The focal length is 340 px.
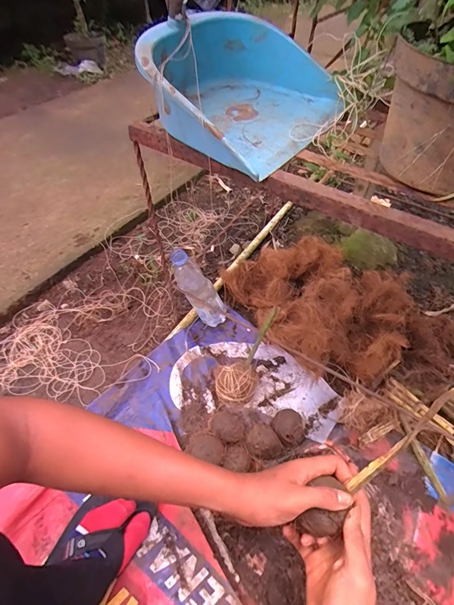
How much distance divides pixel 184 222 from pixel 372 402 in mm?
754

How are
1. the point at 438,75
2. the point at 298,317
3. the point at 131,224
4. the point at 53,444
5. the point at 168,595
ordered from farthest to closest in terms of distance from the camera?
the point at 131,224
the point at 298,317
the point at 168,595
the point at 53,444
the point at 438,75

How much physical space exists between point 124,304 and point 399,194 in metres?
0.703

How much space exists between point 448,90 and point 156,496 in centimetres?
48.4

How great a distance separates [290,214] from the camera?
1.081 metres

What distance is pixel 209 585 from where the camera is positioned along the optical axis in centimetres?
53.5

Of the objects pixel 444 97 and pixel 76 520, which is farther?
pixel 76 520

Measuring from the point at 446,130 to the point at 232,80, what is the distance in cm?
34.1

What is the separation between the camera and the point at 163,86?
1.245 ft

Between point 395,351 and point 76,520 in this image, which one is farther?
point 395,351

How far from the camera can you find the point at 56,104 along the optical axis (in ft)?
4.854

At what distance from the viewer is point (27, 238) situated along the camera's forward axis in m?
1.007

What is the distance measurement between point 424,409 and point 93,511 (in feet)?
2.154

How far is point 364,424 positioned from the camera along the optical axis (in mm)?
637

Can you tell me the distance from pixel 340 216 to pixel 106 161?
115.6 centimetres

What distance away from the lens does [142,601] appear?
0.524m

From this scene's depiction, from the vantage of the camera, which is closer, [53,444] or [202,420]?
[53,444]

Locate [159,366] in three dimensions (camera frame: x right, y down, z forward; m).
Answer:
(-0.149, 0.141, 0.743)

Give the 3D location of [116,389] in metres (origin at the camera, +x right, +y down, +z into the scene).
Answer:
(-0.232, 0.182, 0.707)

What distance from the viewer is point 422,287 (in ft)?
2.982

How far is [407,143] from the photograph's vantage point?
0.356 metres

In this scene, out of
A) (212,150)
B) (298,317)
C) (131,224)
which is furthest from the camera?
(131,224)

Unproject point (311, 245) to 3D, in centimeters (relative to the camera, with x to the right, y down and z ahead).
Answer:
(21.1, -14.2, 84.1)
